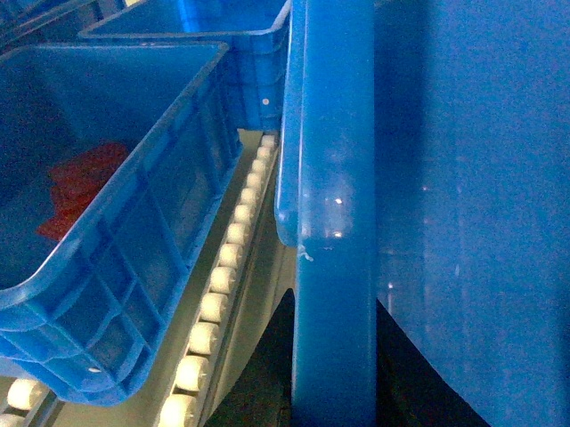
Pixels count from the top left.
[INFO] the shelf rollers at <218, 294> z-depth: 39.2 cm
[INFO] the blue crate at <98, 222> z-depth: 24.8 cm
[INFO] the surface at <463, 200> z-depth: 22.0 cm
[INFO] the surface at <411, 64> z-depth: 24.4 cm
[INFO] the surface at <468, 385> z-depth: 20.3 cm
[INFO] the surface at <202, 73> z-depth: 41.6 cm
